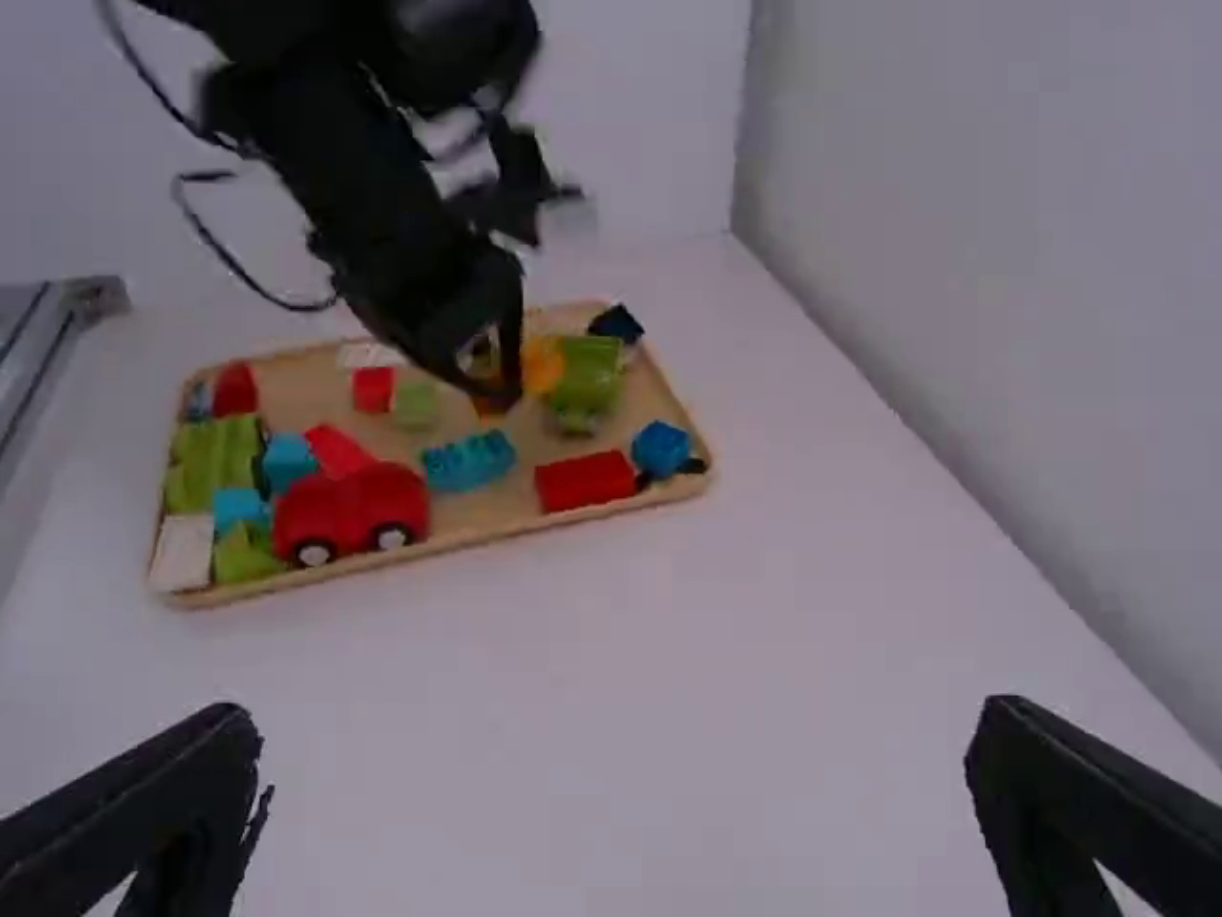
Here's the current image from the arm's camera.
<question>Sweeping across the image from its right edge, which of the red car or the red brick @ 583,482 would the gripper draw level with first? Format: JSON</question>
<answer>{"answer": "the red brick"}</answer>
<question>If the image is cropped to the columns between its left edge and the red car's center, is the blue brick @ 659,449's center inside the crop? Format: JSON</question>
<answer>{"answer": "no"}</answer>
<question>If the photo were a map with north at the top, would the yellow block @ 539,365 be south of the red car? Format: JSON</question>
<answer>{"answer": "no"}</answer>
